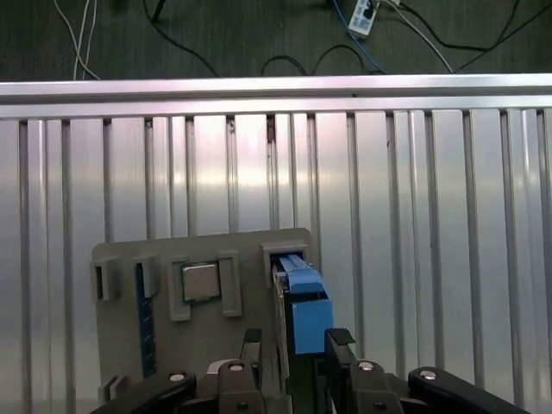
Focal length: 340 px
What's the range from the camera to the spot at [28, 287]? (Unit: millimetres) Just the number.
325
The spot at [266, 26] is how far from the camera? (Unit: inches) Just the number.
46.7
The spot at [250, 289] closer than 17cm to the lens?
No
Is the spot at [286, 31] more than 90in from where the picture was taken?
No
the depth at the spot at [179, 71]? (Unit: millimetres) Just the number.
1172
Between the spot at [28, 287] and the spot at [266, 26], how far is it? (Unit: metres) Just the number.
1.139
